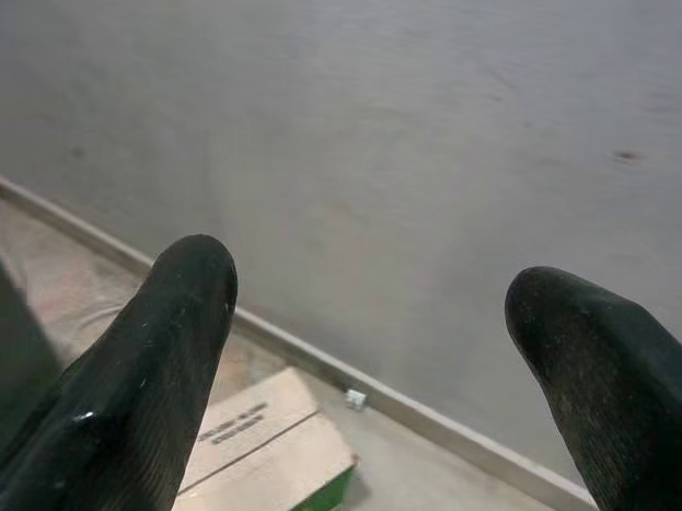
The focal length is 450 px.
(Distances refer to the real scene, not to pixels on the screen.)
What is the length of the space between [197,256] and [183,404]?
0.03 m

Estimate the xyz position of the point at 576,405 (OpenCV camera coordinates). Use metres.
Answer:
(0.040, 0.026, 0.076)

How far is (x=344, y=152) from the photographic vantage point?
0.58m

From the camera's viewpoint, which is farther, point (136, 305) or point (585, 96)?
point (585, 96)

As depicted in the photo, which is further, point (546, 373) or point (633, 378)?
point (546, 373)

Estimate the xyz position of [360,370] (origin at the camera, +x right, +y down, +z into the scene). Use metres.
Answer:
(0.039, 0.222, 0.863)

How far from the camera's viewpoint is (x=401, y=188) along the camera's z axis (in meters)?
0.57

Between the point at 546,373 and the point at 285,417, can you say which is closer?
the point at 546,373

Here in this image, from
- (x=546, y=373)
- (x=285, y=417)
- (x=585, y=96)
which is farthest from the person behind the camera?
(x=285, y=417)

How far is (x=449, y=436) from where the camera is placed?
2.718 feet

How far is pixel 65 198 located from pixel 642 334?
1176 millimetres

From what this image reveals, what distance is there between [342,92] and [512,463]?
0.69 m

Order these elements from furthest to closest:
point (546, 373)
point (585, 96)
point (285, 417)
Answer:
point (285, 417)
point (585, 96)
point (546, 373)

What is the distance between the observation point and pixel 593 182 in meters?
0.45

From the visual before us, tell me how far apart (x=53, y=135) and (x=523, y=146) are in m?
0.89

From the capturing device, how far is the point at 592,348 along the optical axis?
0.238ft

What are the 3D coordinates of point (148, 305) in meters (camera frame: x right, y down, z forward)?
(-0.030, 0.008, 0.071)

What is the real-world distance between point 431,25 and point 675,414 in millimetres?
463

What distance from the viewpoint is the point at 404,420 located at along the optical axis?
2.847 ft

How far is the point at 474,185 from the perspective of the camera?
1.708 ft

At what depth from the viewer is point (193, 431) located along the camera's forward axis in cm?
7.8

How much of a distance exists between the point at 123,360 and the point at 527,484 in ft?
3.01

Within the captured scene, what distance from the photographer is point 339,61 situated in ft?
1.68
